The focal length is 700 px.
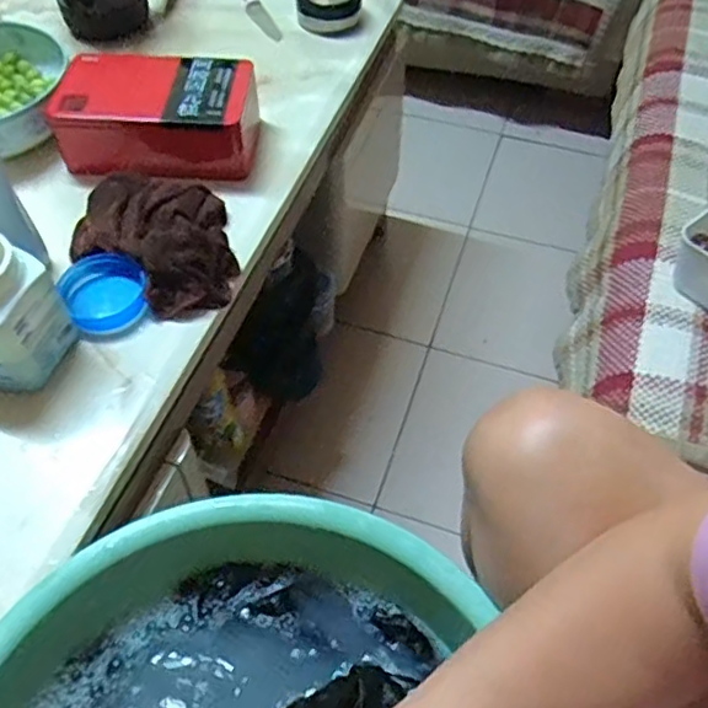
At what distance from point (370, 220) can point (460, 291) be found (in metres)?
0.224

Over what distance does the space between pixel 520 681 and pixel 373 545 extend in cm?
16.9

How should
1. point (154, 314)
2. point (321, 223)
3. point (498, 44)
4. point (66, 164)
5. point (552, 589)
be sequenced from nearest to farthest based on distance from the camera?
point (552, 589), point (154, 314), point (66, 164), point (321, 223), point (498, 44)

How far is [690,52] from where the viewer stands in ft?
3.424

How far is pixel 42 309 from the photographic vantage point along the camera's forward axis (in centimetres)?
57.2

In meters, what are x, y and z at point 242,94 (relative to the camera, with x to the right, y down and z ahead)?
(-0.120, -0.280, 0.752)

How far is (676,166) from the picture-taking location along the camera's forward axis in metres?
0.872

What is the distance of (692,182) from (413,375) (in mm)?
505

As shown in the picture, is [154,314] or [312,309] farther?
[312,309]

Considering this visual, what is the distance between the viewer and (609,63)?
1384 millimetres

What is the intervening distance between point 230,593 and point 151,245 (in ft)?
1.021

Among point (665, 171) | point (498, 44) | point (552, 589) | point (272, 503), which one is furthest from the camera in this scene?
point (498, 44)

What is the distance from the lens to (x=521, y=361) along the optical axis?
1169 millimetres

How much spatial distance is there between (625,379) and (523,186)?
2.881ft

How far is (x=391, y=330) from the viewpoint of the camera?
1.205 metres

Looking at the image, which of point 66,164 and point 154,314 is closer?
point 154,314

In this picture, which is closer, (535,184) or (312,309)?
(312,309)

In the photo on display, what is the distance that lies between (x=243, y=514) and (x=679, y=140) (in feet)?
2.454

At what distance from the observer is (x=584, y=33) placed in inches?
52.69

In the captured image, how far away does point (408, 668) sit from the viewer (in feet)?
1.675

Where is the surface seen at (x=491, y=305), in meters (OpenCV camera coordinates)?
(0.241, -0.085, 1.227)

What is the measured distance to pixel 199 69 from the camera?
29.58 inches

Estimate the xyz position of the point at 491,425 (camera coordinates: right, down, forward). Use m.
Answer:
(0.089, 0.046, 0.451)
